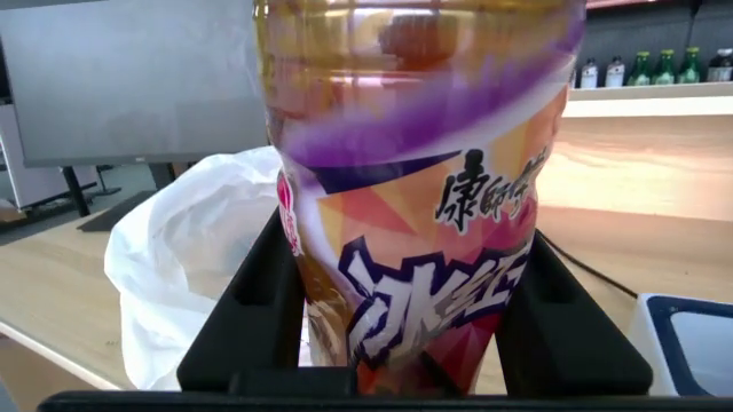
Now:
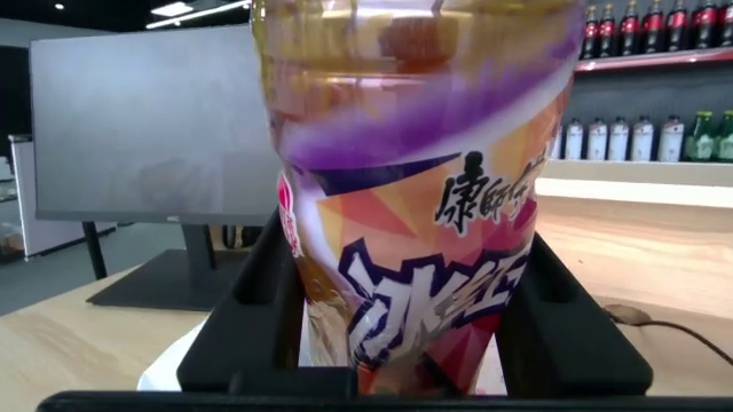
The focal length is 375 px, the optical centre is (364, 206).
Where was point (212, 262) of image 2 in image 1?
hidden
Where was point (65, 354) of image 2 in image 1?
[66, 260]
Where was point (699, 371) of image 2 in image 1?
hidden
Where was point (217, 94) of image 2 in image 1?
[164, 53]
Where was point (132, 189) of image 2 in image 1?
[103, 137]
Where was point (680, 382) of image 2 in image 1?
hidden
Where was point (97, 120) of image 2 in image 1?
[66, 80]
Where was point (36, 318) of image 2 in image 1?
[38, 242]
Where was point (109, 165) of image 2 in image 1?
[81, 118]
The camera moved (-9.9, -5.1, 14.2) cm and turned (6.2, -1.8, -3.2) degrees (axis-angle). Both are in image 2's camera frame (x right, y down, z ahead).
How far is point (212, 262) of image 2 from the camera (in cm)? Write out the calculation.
Match in image 1: hidden, so can't triangulate
Depth by eye ≈ 59.4 cm
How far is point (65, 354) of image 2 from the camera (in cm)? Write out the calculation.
Match in image 1: (66, 260)
Lens distortion: small
Without the rotation = (66, 260) rotated by (-6.2, 1.8, 3.2) degrees = (76, 284)
Disparity in y = 284 − 354 = -70 px
Pixels from centre = 284 − 206 = 78 px
Depth = (focal length × move down − pixels from centre × move ahead) / disparity = (375 × (-5.1) − 78 × 14.2) / (-70) = (-1912.5 − 1107.6) / (-70) = -3020.1 / (-70) = 43.1 cm
